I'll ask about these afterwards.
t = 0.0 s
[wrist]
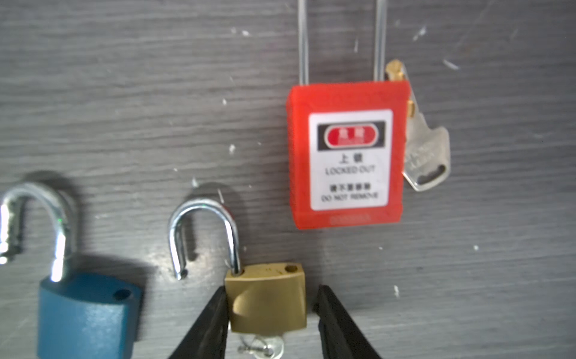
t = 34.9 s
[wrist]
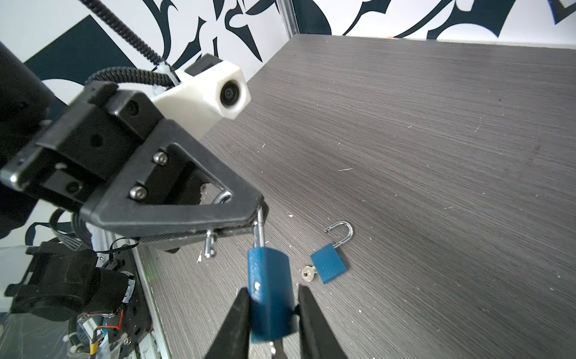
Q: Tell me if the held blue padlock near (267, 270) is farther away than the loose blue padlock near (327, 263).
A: No.
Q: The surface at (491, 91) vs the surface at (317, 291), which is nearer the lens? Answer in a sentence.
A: In the depth comparison of the surface at (491, 91) and the surface at (317, 291), the closer one is the surface at (317, 291).
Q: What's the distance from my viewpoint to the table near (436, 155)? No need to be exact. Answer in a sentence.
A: In camera coordinates, the table near (436, 155) has a depth of 29 cm.
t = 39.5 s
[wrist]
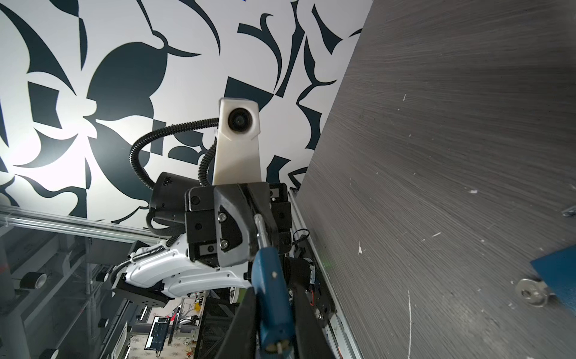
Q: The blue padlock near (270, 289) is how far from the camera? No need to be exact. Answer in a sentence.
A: The blue padlock near (270, 289) is at a depth of 8 cm.
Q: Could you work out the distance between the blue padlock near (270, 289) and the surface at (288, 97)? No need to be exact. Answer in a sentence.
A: Measured in 3D, the distance from the blue padlock near (270, 289) to the surface at (288, 97) is 58 cm.
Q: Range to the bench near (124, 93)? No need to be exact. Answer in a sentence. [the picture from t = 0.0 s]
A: The distance from the camera to the bench near (124, 93) is 8 cm.
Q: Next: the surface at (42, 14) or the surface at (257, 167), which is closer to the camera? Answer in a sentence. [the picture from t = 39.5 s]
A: Of the surface at (257, 167) and the surface at (42, 14), the one nearer the lens is the surface at (257, 167).
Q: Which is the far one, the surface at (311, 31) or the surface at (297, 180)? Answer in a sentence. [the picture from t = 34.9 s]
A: For the surface at (311, 31) versus the surface at (297, 180), the deeper object is the surface at (311, 31).
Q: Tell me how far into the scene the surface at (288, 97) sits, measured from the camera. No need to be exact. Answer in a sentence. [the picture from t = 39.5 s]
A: The camera sees the surface at (288, 97) at a depth of 60 cm.
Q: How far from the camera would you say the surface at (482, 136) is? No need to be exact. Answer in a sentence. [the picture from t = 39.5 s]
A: The camera is separated from the surface at (482, 136) by 21 cm.
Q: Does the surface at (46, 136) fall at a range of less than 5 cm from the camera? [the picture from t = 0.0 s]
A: No.
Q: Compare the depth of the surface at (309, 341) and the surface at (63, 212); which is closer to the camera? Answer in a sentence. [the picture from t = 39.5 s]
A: Of the two, the surface at (309, 341) and the surface at (63, 212), the one nearest the camera is the surface at (309, 341).
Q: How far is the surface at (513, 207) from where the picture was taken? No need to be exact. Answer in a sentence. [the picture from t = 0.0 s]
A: The camera's distance to the surface at (513, 207) comes out to 10 cm.
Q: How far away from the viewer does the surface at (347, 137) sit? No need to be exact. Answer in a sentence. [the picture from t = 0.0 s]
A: The distance from the camera to the surface at (347, 137) is 7 cm.
